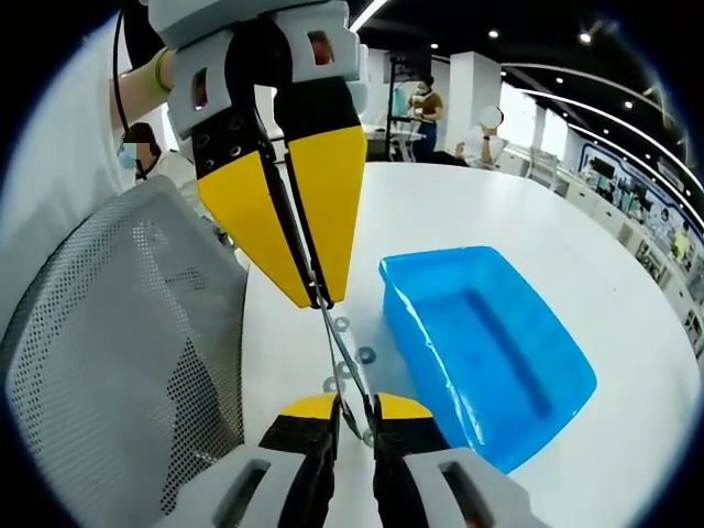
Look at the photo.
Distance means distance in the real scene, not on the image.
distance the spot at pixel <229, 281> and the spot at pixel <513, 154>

Approximately 332.0 cm.

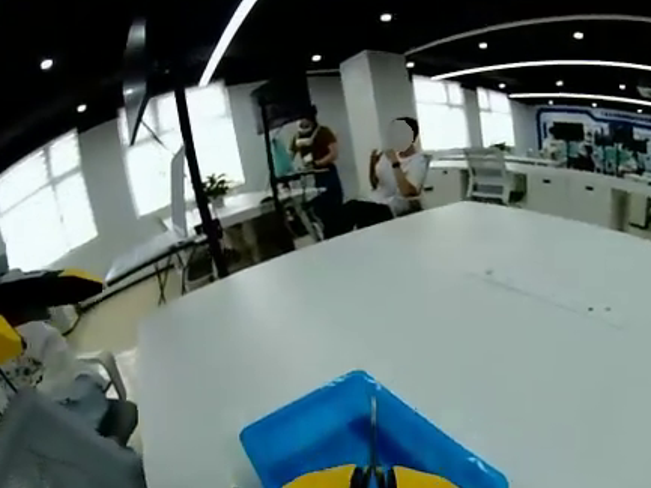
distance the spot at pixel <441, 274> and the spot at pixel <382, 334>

Approximately 21.2 cm.

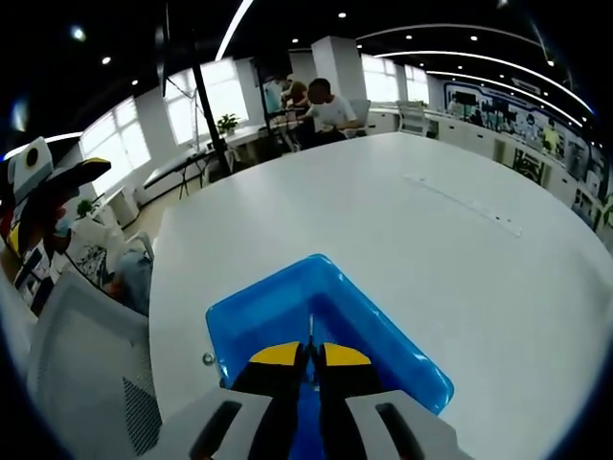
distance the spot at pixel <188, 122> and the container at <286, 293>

Approximately 421.4 cm.

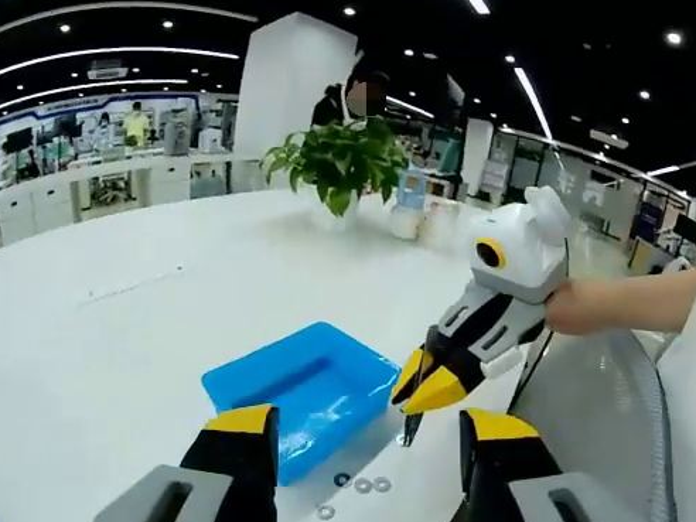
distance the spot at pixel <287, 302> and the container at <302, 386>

Approximately 18.8 cm.

